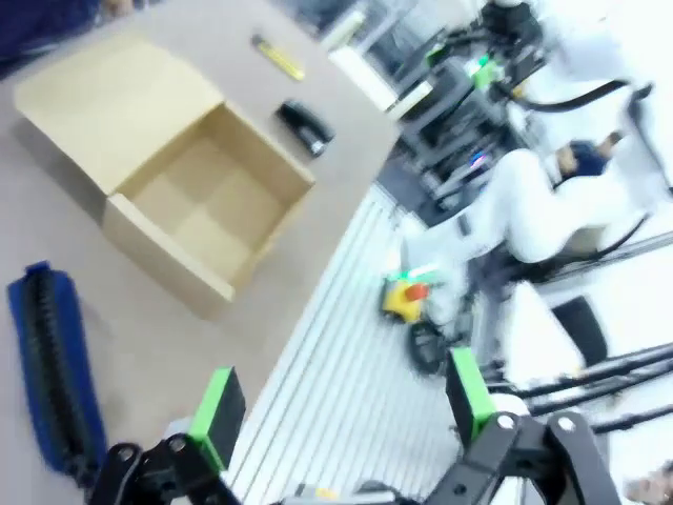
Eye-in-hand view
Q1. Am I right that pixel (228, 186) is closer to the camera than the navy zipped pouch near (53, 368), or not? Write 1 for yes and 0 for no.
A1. 0

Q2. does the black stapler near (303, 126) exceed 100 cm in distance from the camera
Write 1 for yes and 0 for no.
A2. 0

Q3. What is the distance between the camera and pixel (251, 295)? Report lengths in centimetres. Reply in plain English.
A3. The estimated depth of pixel (251, 295) from the camera is 52.9 cm.

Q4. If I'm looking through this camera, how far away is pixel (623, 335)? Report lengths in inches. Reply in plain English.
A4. The camera is separated from pixel (623, 335) by 68.2 in.

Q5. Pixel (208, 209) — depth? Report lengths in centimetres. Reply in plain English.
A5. In camera coordinates, pixel (208, 209) has a depth of 52.9 cm.

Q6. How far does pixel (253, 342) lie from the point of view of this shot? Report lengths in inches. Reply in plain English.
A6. In camera coordinates, pixel (253, 342) has a depth of 19.9 in.

